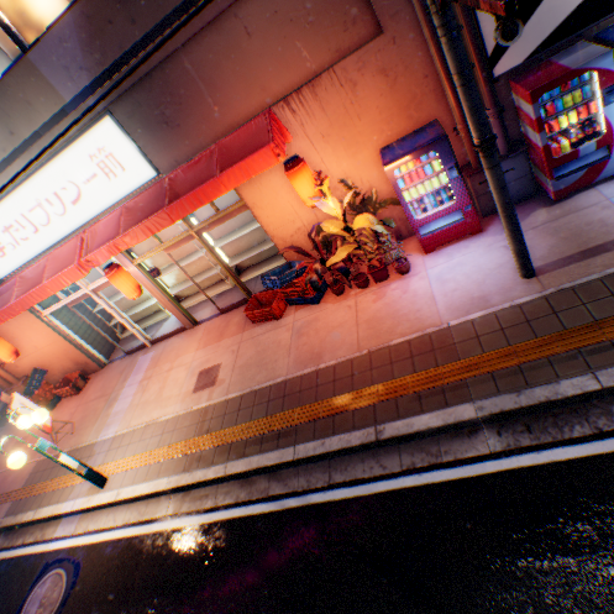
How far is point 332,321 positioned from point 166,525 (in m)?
4.71

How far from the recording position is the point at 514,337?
569 centimetres

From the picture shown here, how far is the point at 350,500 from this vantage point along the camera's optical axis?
5.53m

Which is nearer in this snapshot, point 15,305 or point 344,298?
point 344,298

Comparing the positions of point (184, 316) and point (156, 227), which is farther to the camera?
point (184, 316)

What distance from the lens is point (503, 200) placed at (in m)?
5.44

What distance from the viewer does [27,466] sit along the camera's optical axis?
10616mm

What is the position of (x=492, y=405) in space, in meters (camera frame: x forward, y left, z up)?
(5.19, -2.34, -1.24)

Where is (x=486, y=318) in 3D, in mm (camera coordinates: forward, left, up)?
(6169, -2720, -154)

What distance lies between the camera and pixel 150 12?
620 centimetres

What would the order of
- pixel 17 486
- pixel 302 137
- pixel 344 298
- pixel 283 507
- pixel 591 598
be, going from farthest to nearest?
pixel 17 486 > pixel 344 298 > pixel 302 137 > pixel 283 507 > pixel 591 598

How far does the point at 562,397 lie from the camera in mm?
4835

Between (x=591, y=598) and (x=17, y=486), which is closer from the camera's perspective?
(x=591, y=598)

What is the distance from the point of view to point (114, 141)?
7.86 m

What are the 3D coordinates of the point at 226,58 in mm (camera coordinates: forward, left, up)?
(6830, 1447, 4454)

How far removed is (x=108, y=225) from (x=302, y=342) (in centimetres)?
505

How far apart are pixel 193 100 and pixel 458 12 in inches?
186

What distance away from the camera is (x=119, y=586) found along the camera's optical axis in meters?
6.55

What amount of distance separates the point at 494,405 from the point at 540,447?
64 cm

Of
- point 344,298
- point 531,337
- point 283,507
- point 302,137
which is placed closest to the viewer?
point 531,337

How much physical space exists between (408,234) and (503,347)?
12.2ft

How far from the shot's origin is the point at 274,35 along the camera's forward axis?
657cm

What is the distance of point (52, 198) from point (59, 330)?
4516 millimetres
